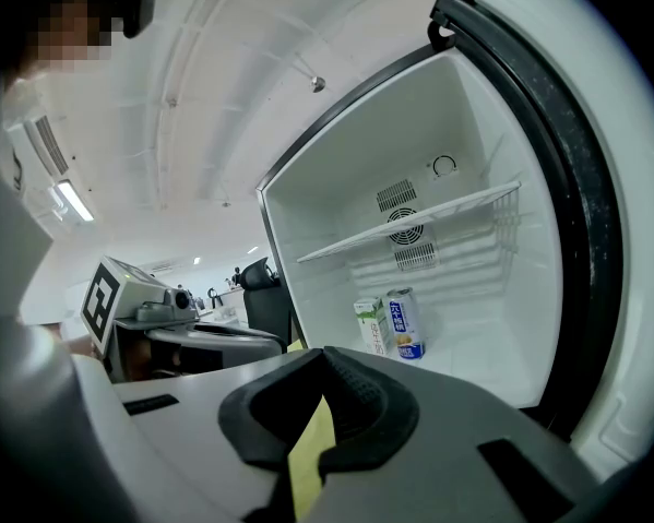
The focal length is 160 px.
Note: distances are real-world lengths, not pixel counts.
As the crow flies, the spot at pixel (x=304, y=163) to the spot at pixel (x=216, y=181) is 378 centimeters.
Going straight from the spot at pixel (x=465, y=285) to the spot at pixel (x=238, y=251) covers 426 centimeters.
The direct distance between the spot at pixel (x=198, y=216) and the spot at pixel (x=330, y=305) works out to 420 centimeters.
Of the spot at pixel (x=198, y=216) and the spot at pixel (x=304, y=163), the shallower in depth is the spot at pixel (x=304, y=163).
As far as I can tell, the spot at pixel (x=330, y=305) is 37 centimeters from the camera.
When the spot at pixel (x=406, y=250) and the spot at pixel (x=238, y=251) are compared by distance to the camera, the closer is the spot at pixel (x=406, y=250).
Looking at the spot at pixel (x=216, y=181) and the spot at pixel (x=465, y=285), the camera sits closer to the spot at pixel (x=465, y=285).
